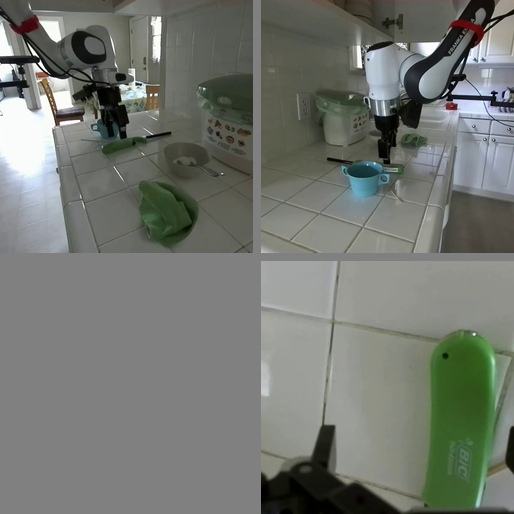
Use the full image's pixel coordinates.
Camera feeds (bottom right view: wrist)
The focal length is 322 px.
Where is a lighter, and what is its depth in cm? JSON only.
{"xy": [462, 418], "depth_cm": 18.4}
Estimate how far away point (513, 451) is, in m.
0.155
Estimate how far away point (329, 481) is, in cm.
10.6
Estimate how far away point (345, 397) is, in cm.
22.6
